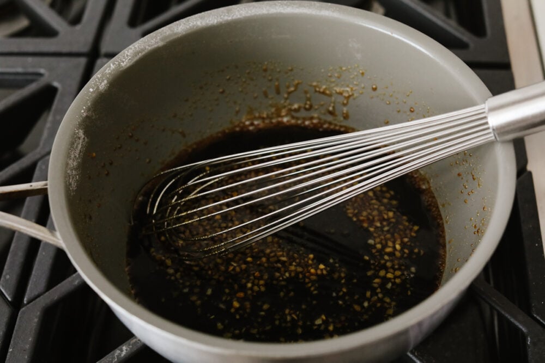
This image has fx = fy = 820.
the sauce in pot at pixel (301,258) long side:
15 centimeters
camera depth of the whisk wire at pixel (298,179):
37 centimeters
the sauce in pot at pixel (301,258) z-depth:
39 centimeters
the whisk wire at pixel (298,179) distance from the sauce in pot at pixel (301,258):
4 centimeters
